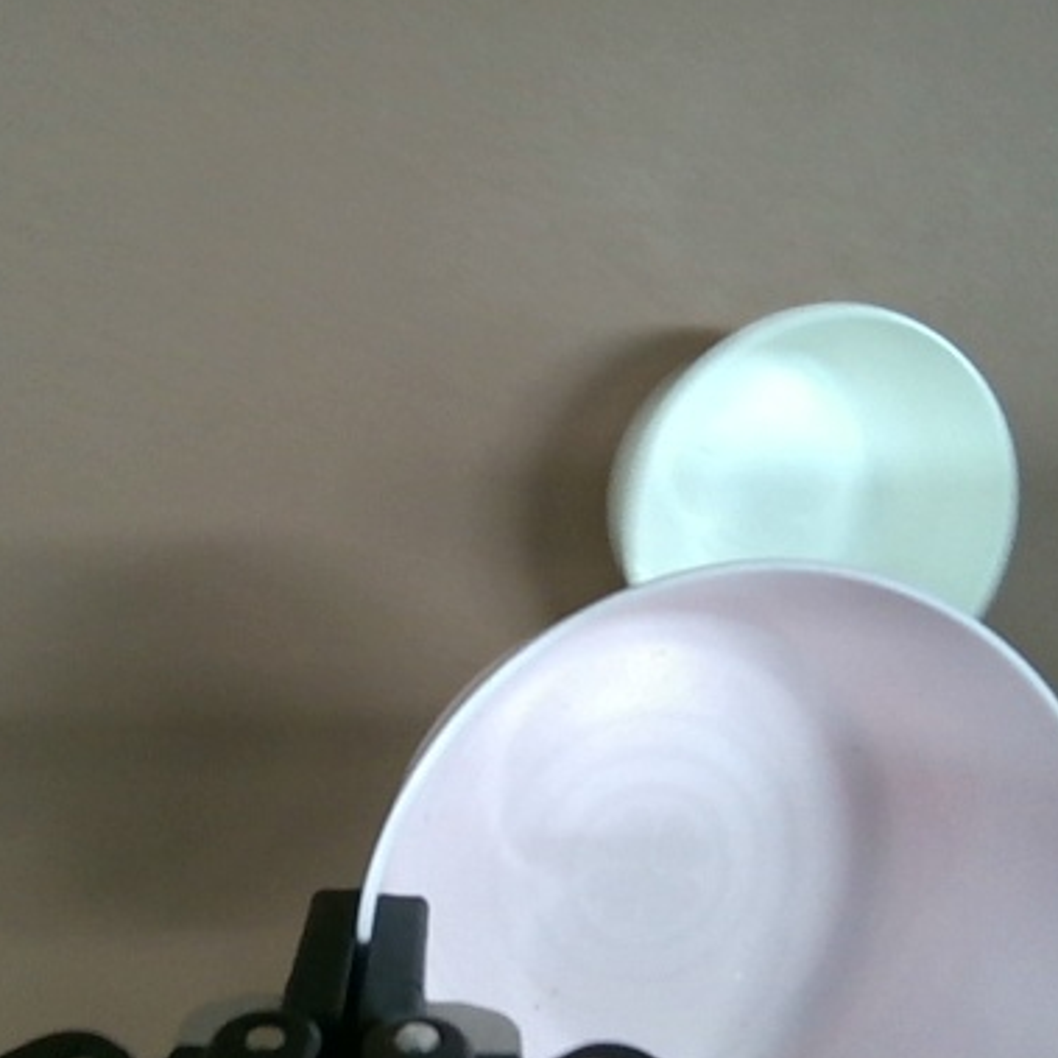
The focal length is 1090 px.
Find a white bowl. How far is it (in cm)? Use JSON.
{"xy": [819, 464], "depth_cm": 33.5}
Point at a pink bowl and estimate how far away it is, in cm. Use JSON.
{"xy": [763, 875], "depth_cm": 19.6}
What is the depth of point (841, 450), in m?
0.334
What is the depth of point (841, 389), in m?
0.326
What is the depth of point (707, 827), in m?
0.194
